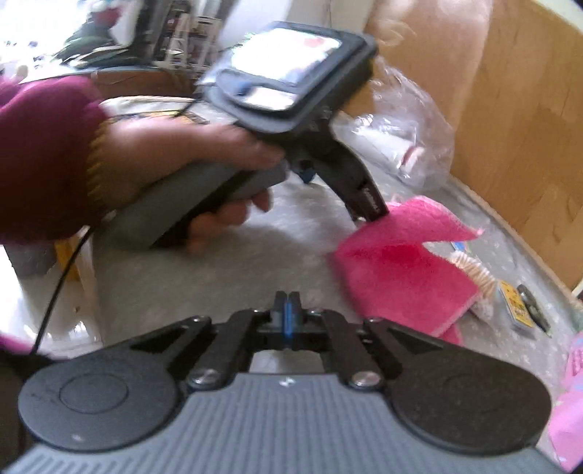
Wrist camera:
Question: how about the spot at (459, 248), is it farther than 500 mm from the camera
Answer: no

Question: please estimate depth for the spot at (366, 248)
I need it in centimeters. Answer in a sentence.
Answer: The distance between the lens and the spot at (366, 248) is 21 cm.

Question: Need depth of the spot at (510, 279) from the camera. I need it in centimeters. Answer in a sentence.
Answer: In camera coordinates, the spot at (510, 279) has a depth of 32 cm.

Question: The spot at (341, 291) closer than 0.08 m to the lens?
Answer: no

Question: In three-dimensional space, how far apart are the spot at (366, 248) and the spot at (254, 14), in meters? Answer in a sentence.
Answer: The spot at (366, 248) and the spot at (254, 14) sit about 0.91 m from each other.

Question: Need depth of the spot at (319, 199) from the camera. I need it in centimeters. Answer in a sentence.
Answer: The estimated depth of the spot at (319, 199) from the camera is 29 cm.

